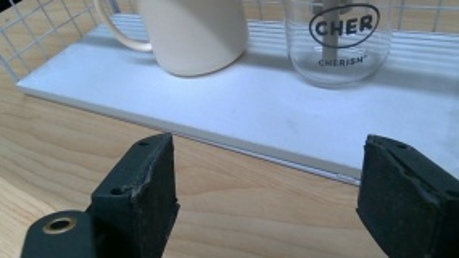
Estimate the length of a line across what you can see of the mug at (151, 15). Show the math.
Real span ≈ 12.0 cm
Endpoints: (99, 15), (243, 15)
Span in the image = 243 - 99 = 144 px
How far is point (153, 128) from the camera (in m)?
0.279
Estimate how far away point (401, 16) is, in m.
0.323
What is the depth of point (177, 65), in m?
0.285
